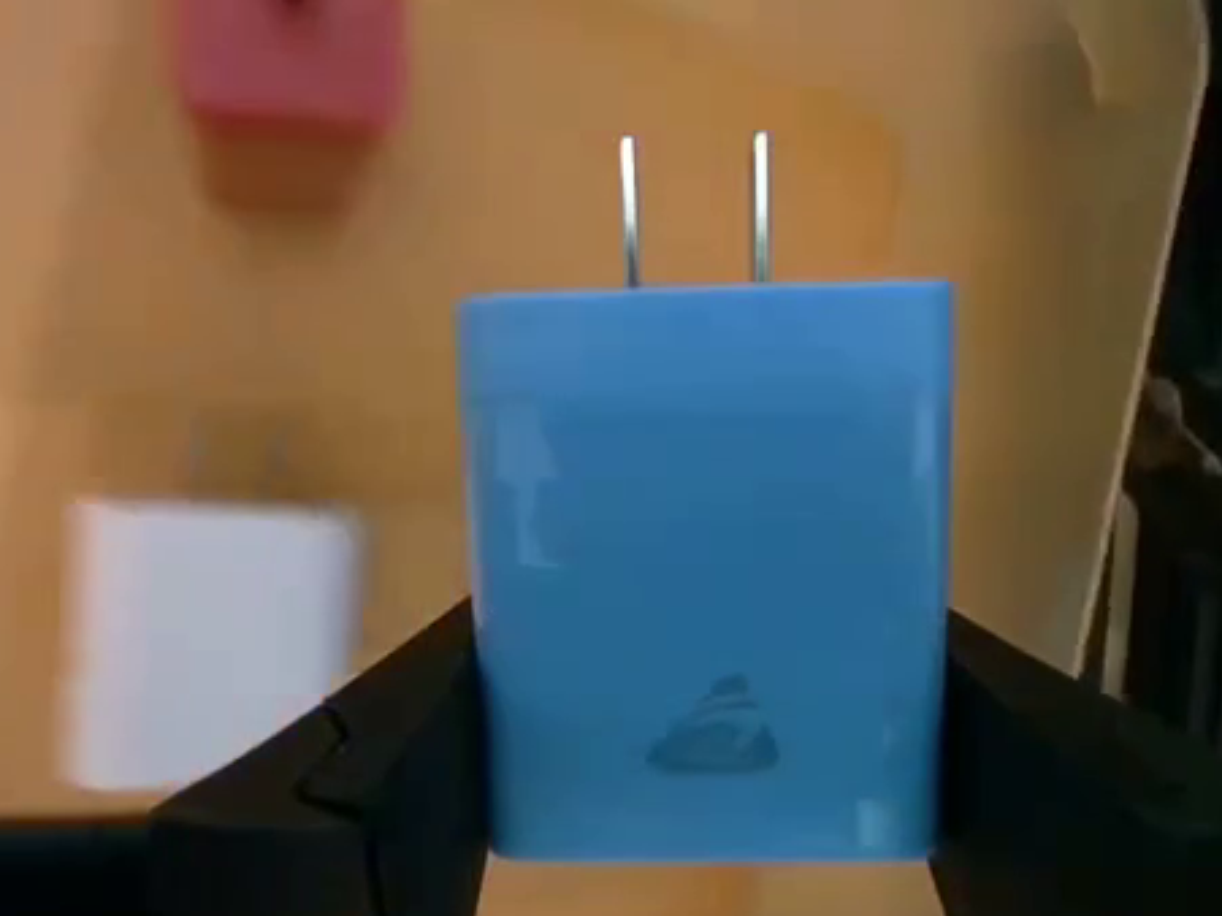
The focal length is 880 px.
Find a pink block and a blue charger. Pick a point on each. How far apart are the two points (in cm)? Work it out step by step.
Pink block: pixel (288, 63), depth: about 14.2 cm
Blue charger: pixel (711, 421), depth: about 7.5 cm
Gap across the image: about 8.8 cm
Depth gap = 14.2 - 7.5 = 6.7 cm
Total distance = sqrt(gap across the image^2 + depth gap^2) = sqrt(8.8^2 + 6.7^2) = 11.1 cm
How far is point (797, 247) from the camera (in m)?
0.206
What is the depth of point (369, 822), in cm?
5.9
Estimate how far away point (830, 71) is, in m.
0.206
